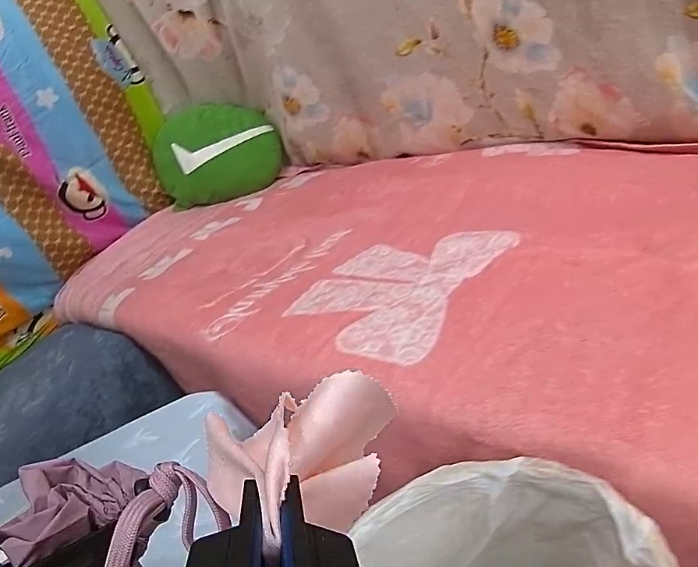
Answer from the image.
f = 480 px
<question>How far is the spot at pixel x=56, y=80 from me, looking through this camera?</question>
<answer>I'd say 99.7 centimetres.</answer>
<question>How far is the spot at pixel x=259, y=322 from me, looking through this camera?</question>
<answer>I'd say 58.7 centimetres.</answer>
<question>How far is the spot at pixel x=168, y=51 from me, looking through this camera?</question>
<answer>I'd say 117.8 centimetres.</answer>
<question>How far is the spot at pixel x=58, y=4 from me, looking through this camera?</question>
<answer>I'd say 96.8 centimetres.</answer>
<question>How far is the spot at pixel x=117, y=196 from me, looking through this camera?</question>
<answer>I'd say 117.8 centimetres.</answer>
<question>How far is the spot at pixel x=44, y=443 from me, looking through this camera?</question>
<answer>I'd say 68.2 centimetres.</answer>
